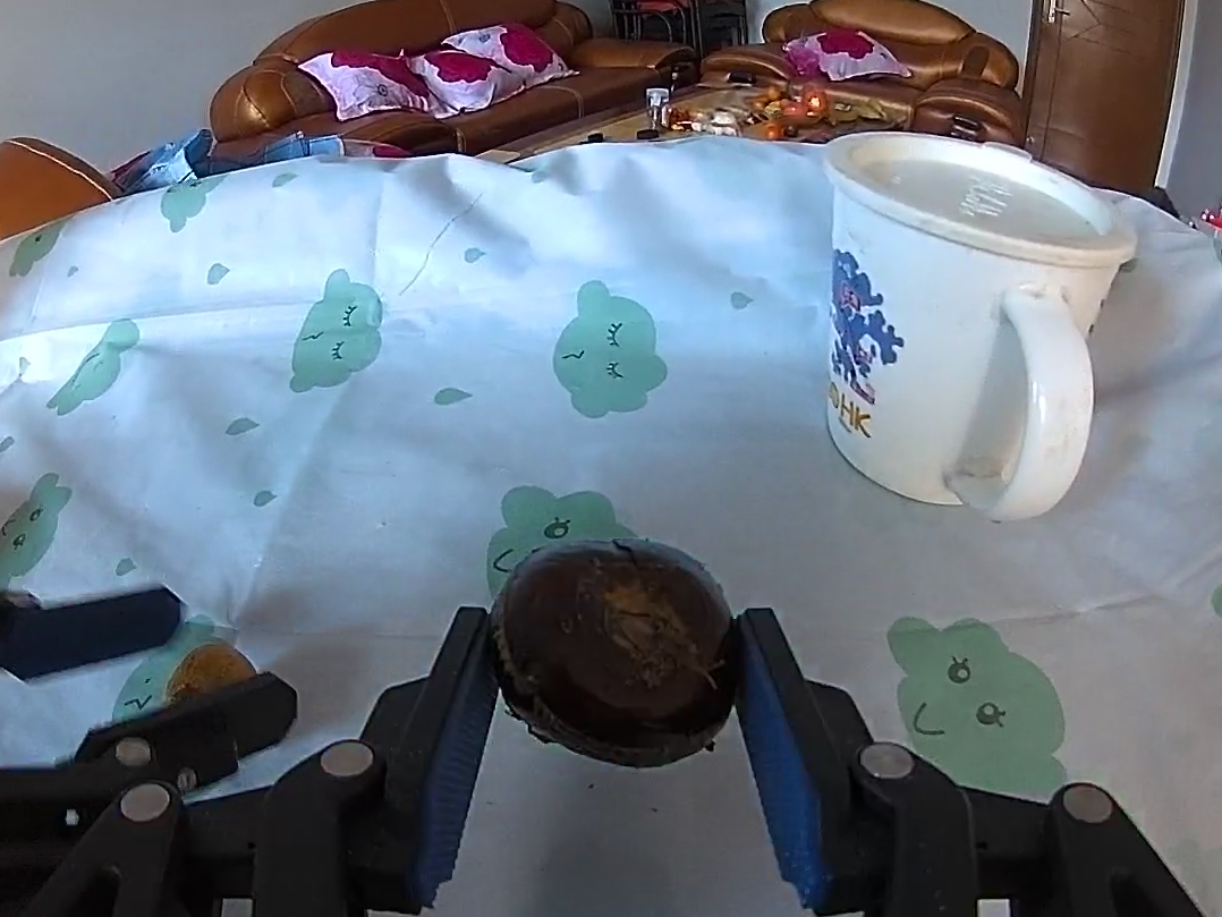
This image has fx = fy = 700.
For the sentence 'the dark brown round fruit at [612, 676] is ___ than the white lidded mug', which word would give a wrong statement, smaller or bigger?
Answer:
Bigger
Supposing the image were spun a quarter turn four times, would the white lidded mug lie to the left or right of the dark brown round fruit at [612, 676]?
Answer:
Right
With +z pointing forward from the camera, does the dark brown round fruit at [612, 676] have the lesser z coordinate compared with the white lidded mug?
Answer:
Yes
Would you advise leaving a smaller empty area for the dark brown round fruit at [612, 676] than for the white lidded mug on a desk?
Answer:
Yes
Two claims: the white lidded mug is to the left of the dark brown round fruit at [612, 676], or the white lidded mug is to the right of the dark brown round fruit at [612, 676], from the camera's view. Which direction appears in the false claim: left or right?
Answer:
Left
Towing the dark brown round fruit at [612, 676] and the white lidded mug away from the lens together, is the white lidded mug the trailing one?
Answer:
No
